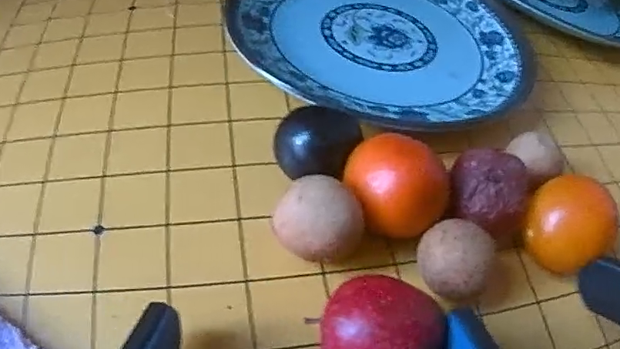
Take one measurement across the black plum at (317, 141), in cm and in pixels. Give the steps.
Real size ≈ 2.9 cm
Opposite edges: (272, 143), (361, 140)
Apparent size = √((361 − 272)² + (143 − 140)²) = 89 px
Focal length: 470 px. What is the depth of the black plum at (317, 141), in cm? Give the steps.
Depth = focal length × real size / apparent size = 470 × 2.9 / 89 = 15.3 cm
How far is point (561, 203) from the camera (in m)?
0.137
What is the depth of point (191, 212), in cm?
15.4
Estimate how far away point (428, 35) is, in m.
0.225
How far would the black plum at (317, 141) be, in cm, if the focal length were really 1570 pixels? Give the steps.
Depth = focal length × real size / apparent size = 1570 × 2.9 / 89 = 51.2 cm
